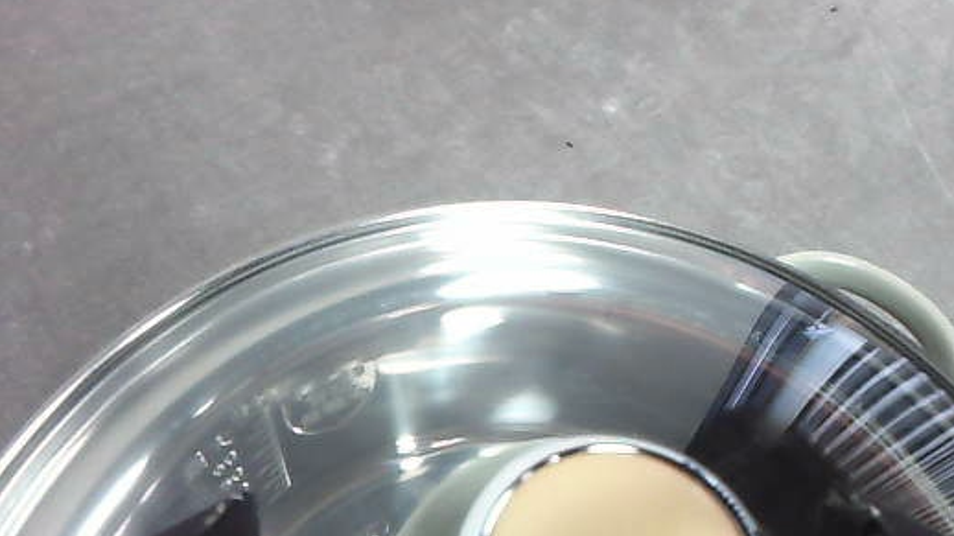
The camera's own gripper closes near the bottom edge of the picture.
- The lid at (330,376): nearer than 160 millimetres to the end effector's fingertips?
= yes
